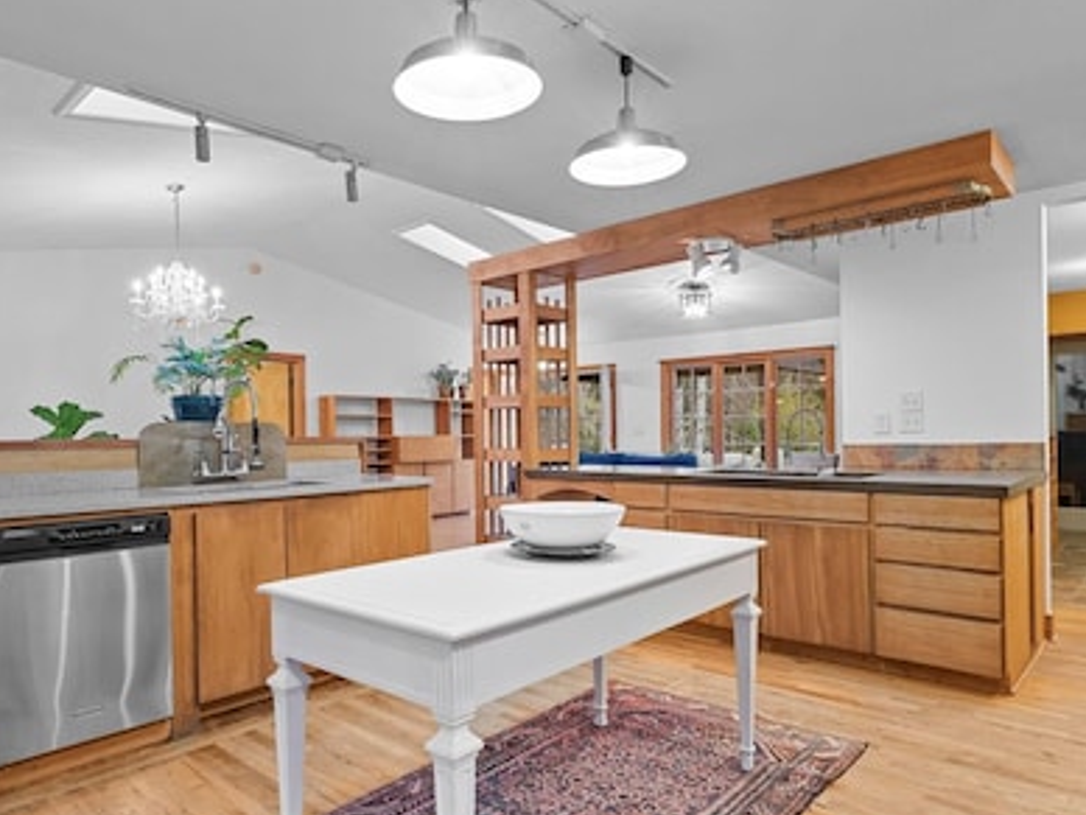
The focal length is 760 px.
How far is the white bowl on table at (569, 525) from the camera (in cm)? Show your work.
Endpoints: (500, 516), (624, 513)
Physical size ≈ 33.1 cm
Apparent size = √((624 - 500)² + (516 - 513)²) = 124 px
Depth = focal length × physical size / apparent size = 760 × 33.1 / 124 = 202.9 cm
